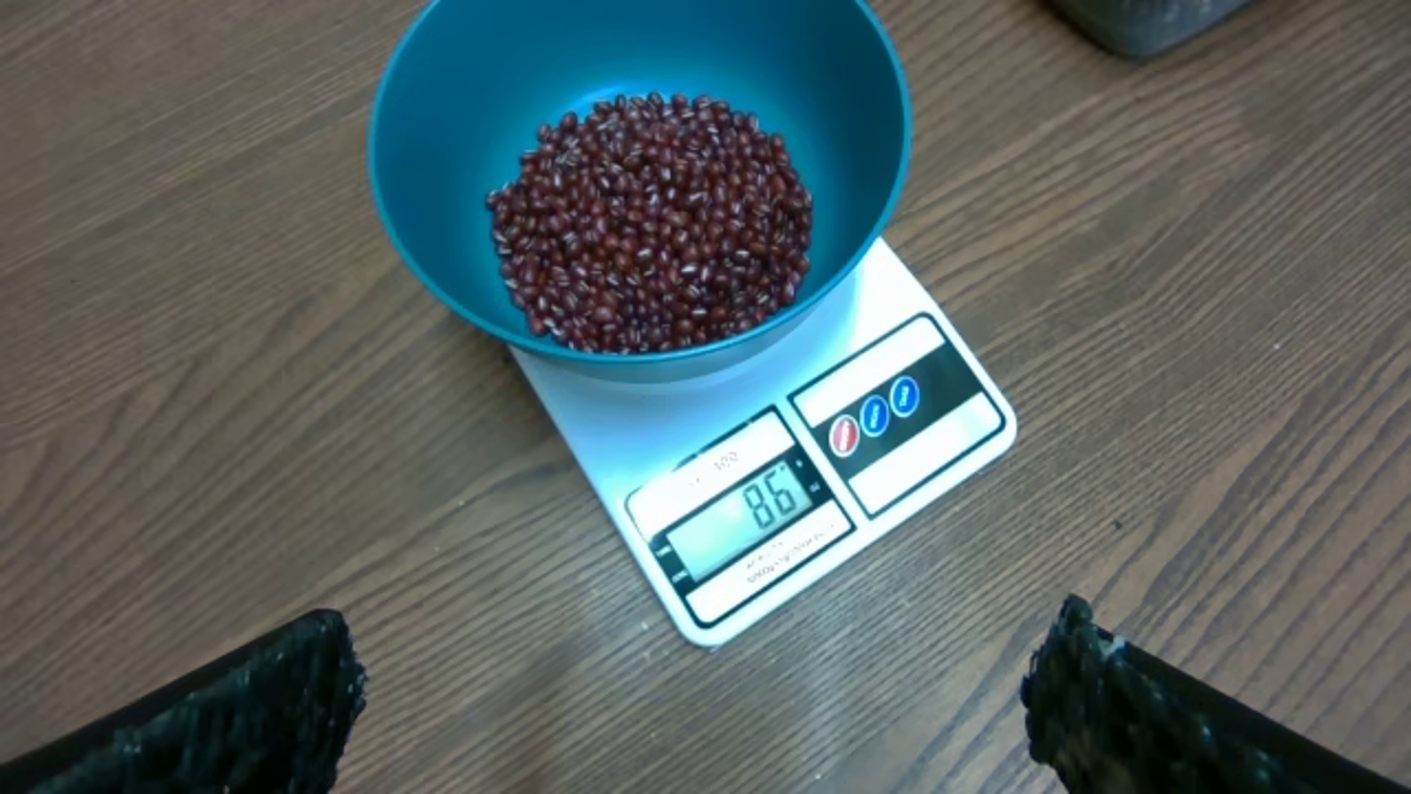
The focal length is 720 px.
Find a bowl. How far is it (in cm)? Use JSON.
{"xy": [501, 65], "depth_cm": 26.5}
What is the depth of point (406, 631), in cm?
26.8
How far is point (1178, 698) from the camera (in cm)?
7.1
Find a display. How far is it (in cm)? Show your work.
Pixel: (766, 503)
Endpoints: (681, 558), (799, 480)
Size in pixels = √((799 - 681)² + (558 - 480)²) = 141 px
Physical size ≈ 5.2 cm
Distance = focal length × physical size / size in pixels = 720 × 5.2 / 141 = 26.6 cm
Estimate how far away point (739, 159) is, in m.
0.273
